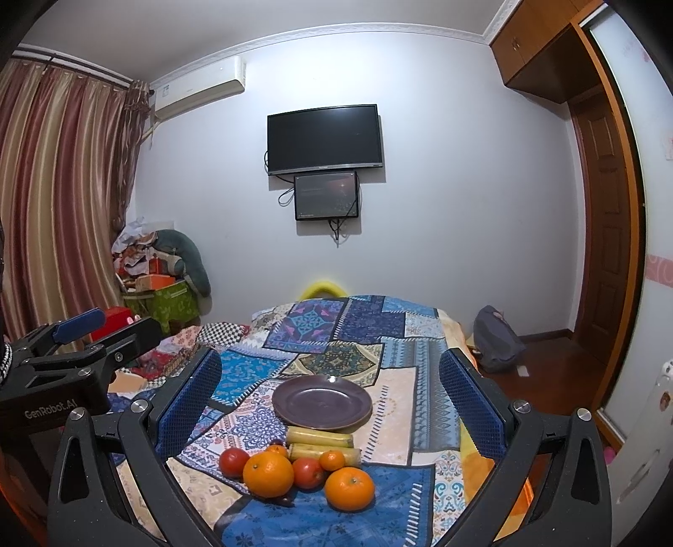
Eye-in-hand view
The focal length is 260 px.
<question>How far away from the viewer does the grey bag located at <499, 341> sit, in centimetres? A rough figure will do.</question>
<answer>approximately 135 cm</answer>
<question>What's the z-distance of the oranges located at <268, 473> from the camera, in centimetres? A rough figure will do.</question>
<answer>approximately 24 cm</answer>
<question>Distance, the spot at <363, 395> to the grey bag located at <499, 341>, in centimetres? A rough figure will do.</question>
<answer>approximately 132 cm</answer>
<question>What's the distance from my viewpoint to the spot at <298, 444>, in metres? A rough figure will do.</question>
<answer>approximately 0.33 m</answer>
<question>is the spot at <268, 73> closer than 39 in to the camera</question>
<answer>no</answer>
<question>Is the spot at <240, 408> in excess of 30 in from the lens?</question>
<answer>no</answer>
